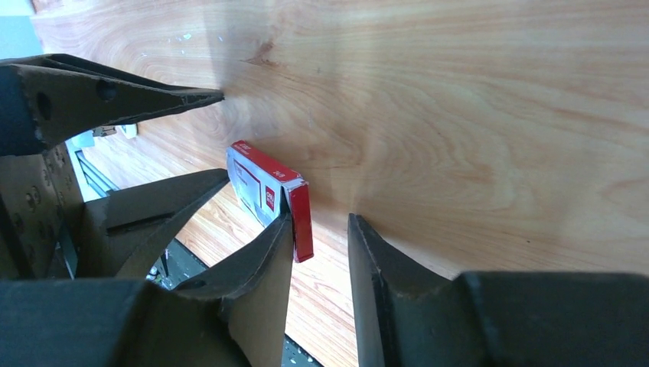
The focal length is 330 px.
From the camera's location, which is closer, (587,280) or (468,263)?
(587,280)

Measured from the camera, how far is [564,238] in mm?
93

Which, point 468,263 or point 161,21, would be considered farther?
point 161,21

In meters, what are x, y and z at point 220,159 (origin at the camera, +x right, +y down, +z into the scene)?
(-0.069, -0.015, 0.226)

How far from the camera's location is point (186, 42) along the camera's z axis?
0.20m

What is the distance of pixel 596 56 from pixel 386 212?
0.08 metres

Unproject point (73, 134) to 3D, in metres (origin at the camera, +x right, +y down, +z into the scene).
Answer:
(-0.082, -0.015, 0.107)

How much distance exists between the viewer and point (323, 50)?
0.425 ft

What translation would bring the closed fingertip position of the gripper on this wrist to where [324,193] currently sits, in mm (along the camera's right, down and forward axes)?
(7, -12, 11)

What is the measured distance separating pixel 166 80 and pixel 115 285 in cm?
24.3

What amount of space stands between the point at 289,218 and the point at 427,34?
0.08 metres

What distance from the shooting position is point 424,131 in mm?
111

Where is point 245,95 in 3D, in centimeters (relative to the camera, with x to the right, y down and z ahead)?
(-4.1, -4.7, 17.8)

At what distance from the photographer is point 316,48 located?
5.19 inches

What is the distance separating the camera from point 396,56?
0.357 ft

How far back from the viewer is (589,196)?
8.5cm

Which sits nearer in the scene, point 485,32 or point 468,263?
point 485,32

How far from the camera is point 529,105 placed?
87 millimetres

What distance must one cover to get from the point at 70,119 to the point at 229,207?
0.472ft

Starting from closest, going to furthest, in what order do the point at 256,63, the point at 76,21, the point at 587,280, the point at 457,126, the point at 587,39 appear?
the point at 587,280 < the point at 587,39 < the point at 457,126 < the point at 256,63 < the point at 76,21

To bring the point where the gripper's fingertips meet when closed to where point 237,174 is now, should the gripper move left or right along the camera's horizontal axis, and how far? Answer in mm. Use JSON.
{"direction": "left", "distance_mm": 41}

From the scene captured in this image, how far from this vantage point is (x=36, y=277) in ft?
0.33

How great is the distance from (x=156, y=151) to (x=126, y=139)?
8.6 centimetres

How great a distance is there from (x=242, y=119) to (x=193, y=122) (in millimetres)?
67

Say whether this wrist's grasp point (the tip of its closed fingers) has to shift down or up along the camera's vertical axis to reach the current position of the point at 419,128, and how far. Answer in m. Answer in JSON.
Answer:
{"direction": "up", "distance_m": 0.036}

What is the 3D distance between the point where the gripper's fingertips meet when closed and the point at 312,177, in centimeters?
2.4

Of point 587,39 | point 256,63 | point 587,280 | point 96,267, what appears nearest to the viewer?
point 587,280
